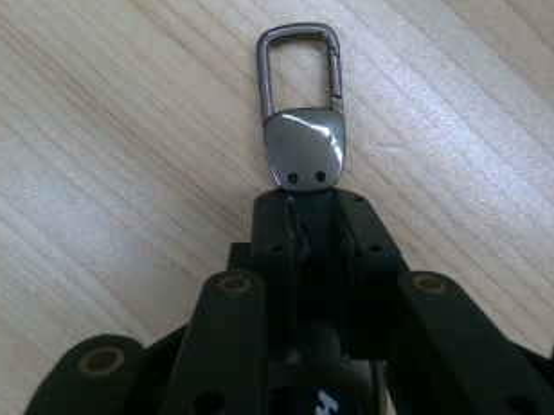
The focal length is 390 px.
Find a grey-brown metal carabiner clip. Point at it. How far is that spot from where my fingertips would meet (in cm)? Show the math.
Where the fingertips would meet: at (305, 221), depth ≈ 11.2 cm
Grey-brown metal carabiner clip: at (303, 130), depth ≈ 8.2 cm
Ahead = object depth - fingertip depth = 8.2 - 11.2 = -3.0 cm
Right of the fingertips ≈ -0.3 cm
Down from the fingertips ≈ -2.1 cm
Total distance = √(ahead² + right² + down²) = √((-3.0)² + (-0.3)² + (-2.1)²) = 3.7 cm
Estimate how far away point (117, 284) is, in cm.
11.4
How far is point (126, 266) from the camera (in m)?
0.114
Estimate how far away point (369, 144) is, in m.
0.108
